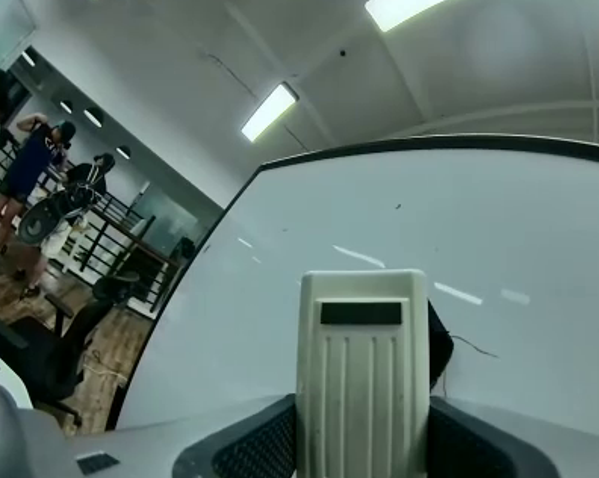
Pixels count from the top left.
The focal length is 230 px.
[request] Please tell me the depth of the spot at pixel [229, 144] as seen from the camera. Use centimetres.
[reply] 390.1 centimetres
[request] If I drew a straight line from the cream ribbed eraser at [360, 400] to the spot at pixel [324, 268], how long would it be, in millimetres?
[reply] 139 millimetres
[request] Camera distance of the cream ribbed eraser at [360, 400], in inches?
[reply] 2.8 inches
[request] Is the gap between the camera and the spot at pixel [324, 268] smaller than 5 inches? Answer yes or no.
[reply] no
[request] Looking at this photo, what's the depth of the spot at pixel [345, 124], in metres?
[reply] 2.996 metres
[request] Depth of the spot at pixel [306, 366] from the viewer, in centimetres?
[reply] 8.4 centimetres
